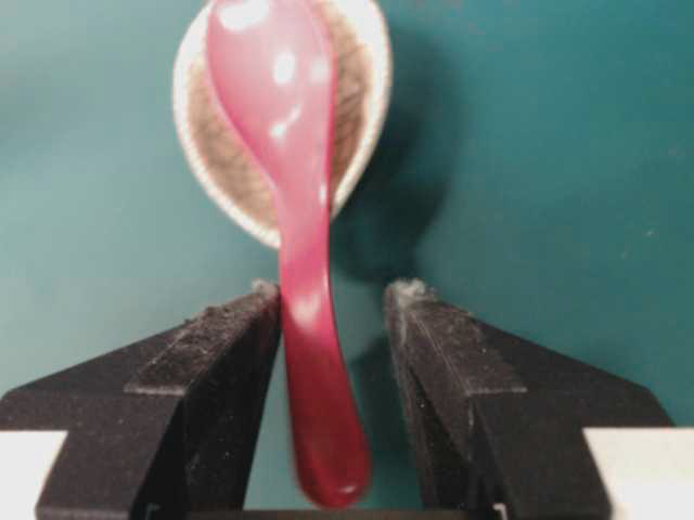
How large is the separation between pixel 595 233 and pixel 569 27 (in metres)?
0.068

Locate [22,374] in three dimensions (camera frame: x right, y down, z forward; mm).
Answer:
(-98, 32, 215)

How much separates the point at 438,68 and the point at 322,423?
0.396 ft

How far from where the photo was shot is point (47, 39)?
0.883 ft

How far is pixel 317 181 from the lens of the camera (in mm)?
175

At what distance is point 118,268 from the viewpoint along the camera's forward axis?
8.71 inches

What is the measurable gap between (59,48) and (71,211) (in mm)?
73

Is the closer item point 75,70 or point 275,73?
point 275,73

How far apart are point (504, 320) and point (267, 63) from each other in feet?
0.304

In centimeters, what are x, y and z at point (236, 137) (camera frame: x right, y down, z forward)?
(-3.1, -4.0, 21.0)

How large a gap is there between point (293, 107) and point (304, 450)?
8.8 centimetres

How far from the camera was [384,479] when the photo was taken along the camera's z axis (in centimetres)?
17.6

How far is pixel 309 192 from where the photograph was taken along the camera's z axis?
17.5 centimetres

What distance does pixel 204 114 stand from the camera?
206 millimetres

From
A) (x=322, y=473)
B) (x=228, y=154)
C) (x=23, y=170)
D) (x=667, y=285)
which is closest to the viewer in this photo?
(x=322, y=473)

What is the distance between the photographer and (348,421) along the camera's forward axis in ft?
0.495

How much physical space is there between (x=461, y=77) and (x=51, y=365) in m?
0.152

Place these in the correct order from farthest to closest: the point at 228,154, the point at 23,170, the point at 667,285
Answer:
the point at 23,170, the point at 228,154, the point at 667,285

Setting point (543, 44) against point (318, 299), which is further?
point (543, 44)

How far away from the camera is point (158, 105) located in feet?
0.795

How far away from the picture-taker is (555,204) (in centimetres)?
19.1

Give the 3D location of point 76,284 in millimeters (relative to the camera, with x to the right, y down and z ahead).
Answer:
(-84, 4, 223)

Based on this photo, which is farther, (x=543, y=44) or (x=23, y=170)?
(x=23, y=170)
